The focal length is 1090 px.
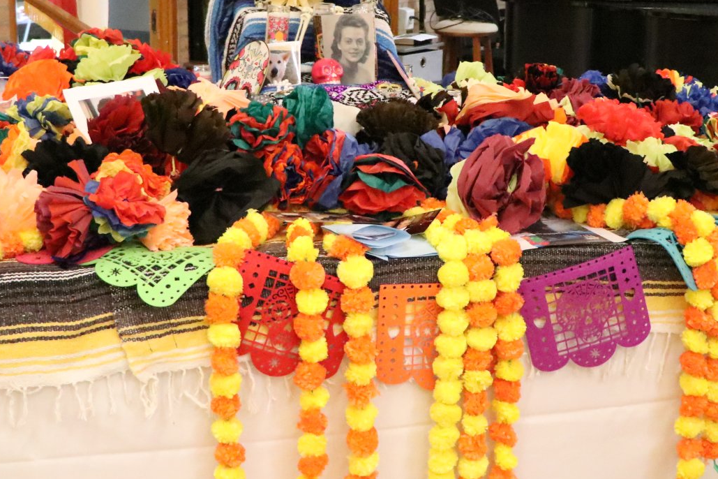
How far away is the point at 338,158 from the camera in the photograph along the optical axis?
2.48 m

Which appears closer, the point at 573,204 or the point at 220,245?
the point at 220,245

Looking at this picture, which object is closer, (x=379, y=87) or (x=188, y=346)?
(x=188, y=346)

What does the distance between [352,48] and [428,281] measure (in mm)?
1239

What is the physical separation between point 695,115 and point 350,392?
1.41m

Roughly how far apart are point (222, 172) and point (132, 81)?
1.74ft

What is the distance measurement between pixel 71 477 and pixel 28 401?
0.59ft

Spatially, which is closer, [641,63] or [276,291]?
[276,291]

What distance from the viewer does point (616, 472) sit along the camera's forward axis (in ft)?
7.90

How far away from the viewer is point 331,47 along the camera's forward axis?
324 centimetres

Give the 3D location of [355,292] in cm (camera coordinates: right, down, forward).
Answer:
(-1, 10, 208)

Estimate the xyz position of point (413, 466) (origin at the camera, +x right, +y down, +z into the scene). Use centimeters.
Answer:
(11, 47, 229)

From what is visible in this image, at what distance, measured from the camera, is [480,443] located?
221cm

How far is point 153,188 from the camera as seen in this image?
2160 mm

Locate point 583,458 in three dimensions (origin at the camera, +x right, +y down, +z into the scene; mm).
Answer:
(480, 466, 2379)

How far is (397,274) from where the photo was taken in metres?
2.17

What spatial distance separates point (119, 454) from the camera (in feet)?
7.09

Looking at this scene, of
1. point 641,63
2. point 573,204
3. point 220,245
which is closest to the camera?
point 220,245

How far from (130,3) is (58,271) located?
856 centimetres

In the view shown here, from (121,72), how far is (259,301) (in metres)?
1.06

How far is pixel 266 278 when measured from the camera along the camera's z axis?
2118mm

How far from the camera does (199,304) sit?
6.89ft

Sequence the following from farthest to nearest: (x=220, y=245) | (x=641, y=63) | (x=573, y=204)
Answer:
(x=641, y=63) > (x=573, y=204) > (x=220, y=245)
